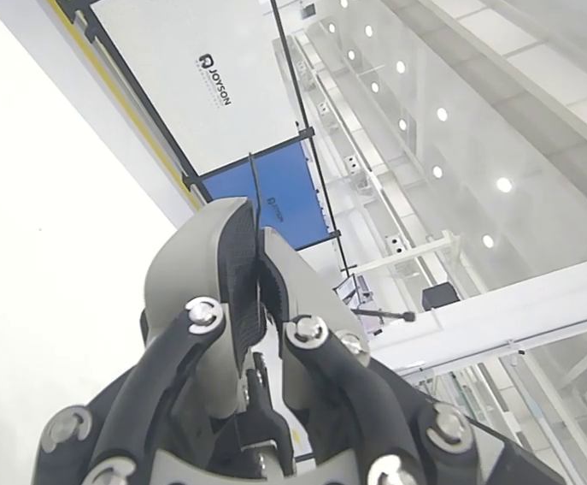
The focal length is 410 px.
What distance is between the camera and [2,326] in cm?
26.7

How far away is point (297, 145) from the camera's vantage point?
2788 millimetres

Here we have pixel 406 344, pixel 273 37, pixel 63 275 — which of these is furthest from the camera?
pixel 406 344

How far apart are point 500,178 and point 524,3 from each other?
2.48 m

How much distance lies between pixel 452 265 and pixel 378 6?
5039 millimetres

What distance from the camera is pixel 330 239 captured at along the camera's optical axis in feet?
11.61

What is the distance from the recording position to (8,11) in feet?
4.52

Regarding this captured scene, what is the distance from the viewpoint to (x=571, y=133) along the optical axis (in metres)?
5.38

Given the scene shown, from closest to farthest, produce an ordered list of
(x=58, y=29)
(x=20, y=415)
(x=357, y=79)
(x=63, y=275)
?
(x=20, y=415)
(x=63, y=275)
(x=58, y=29)
(x=357, y=79)

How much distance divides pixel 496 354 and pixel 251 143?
3.23m

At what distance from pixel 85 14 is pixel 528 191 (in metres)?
5.77

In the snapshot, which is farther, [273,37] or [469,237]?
[469,237]

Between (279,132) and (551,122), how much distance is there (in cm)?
465.2

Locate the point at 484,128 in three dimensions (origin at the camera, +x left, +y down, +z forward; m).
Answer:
(-2.850, -1.734, 6.031)

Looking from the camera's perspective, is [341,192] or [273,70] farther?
[341,192]

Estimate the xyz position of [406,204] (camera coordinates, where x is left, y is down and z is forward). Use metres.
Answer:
(-2.043, -0.703, 7.232)

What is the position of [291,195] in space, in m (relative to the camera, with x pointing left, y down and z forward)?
(0.021, -0.384, 3.109)

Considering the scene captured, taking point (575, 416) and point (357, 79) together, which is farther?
point (357, 79)

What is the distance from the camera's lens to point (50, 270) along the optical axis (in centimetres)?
33.7

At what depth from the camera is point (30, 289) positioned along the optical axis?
305 mm

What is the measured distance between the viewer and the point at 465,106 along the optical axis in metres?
6.24

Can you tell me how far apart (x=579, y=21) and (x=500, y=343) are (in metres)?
4.29

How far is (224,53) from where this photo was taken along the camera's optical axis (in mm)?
2199
